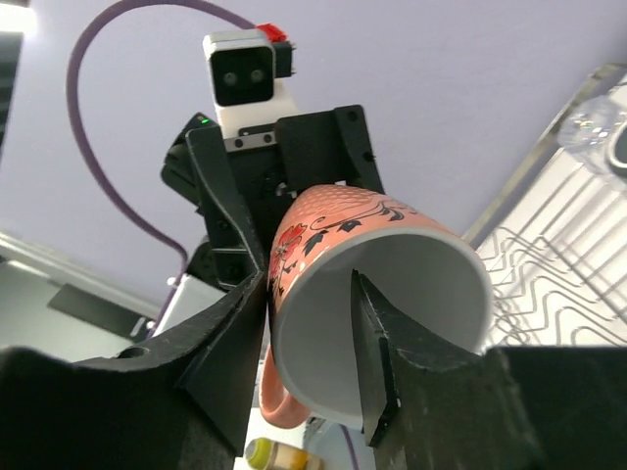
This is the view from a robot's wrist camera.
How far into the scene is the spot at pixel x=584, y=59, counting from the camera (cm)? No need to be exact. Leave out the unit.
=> 59
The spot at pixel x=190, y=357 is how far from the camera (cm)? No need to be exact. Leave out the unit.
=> 7
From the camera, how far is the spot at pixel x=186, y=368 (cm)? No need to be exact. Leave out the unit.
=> 7
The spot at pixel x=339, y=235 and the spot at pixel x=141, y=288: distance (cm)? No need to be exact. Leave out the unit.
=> 81
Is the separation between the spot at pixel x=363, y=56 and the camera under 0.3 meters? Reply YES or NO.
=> NO
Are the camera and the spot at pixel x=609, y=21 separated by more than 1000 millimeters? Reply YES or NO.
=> NO
